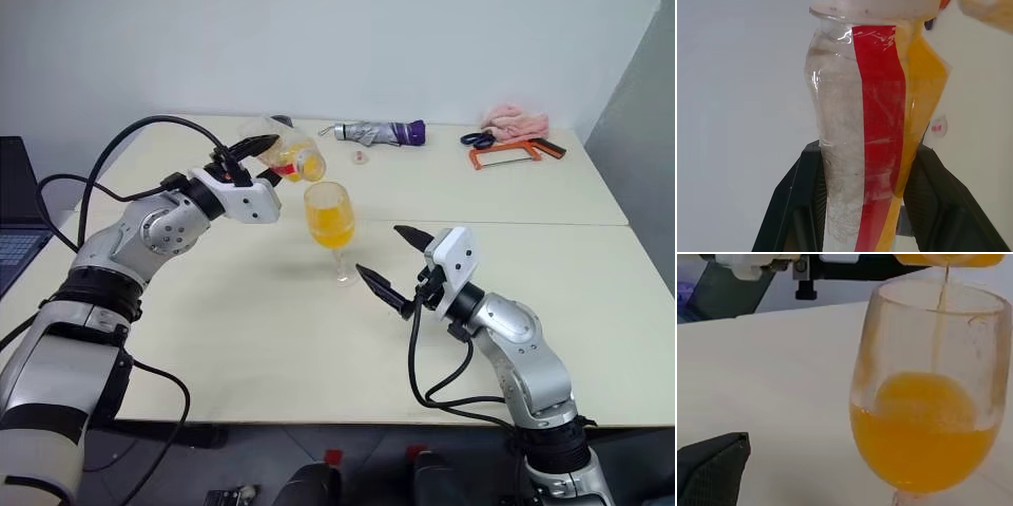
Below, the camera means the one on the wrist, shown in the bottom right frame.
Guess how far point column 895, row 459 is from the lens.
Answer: Looks like 20.7 cm.
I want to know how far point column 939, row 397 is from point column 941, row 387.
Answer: approx 0.4 cm
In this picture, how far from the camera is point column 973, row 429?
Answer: 19.9 cm or so.
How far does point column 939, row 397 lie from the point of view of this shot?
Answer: The depth is 19.3 cm.
